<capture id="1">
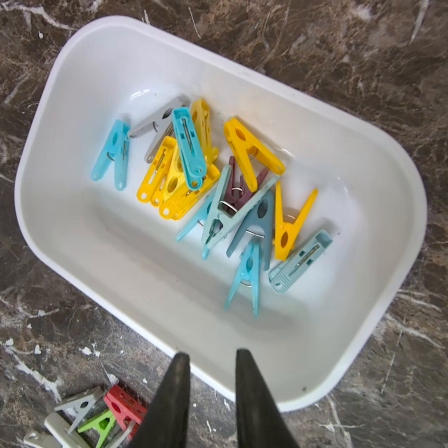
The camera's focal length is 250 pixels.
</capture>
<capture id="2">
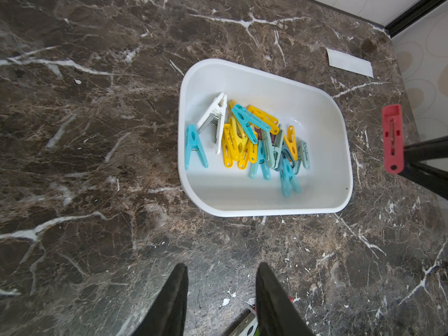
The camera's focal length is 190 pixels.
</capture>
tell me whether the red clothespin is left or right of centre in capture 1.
Left.
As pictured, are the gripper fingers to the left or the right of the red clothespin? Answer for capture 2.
Left.
